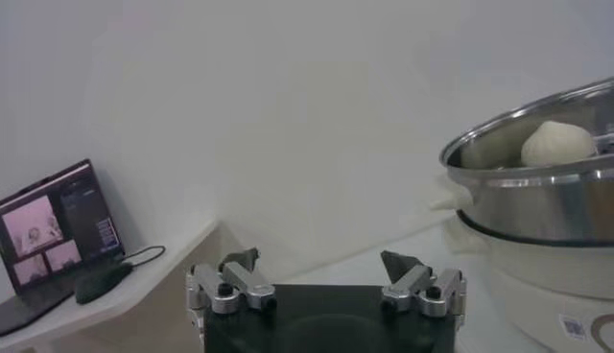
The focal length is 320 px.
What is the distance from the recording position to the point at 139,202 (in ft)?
2.629

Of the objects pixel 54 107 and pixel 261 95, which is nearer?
pixel 261 95

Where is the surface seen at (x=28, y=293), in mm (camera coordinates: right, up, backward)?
(-722, -297, -806)

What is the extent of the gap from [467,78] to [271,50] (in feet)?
1.345

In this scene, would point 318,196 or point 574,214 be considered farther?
point 318,196

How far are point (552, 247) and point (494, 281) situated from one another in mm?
126

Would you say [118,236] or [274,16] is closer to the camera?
[274,16]

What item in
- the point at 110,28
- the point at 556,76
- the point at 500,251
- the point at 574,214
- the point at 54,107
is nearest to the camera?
the point at 574,214

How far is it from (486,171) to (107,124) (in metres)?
0.825

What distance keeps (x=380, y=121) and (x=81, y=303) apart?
0.648m

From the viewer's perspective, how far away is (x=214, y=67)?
706 mm

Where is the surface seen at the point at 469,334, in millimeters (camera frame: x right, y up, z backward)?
(210, -203, -407)

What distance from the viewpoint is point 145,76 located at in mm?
733

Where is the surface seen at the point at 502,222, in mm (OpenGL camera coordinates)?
(192, -44, -310)

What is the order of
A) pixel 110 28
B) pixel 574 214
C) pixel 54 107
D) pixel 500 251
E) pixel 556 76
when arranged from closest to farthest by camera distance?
pixel 574 214 → pixel 500 251 → pixel 556 76 → pixel 110 28 → pixel 54 107

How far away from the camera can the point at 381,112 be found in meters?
0.675

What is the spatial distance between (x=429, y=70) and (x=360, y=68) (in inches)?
5.51

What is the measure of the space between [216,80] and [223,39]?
8.8 centimetres

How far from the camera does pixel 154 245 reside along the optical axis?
2.557 feet

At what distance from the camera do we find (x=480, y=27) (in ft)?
1.994

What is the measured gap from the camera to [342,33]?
65.2 cm

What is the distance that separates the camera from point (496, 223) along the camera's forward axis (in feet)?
1.041

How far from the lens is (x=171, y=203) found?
0.789m
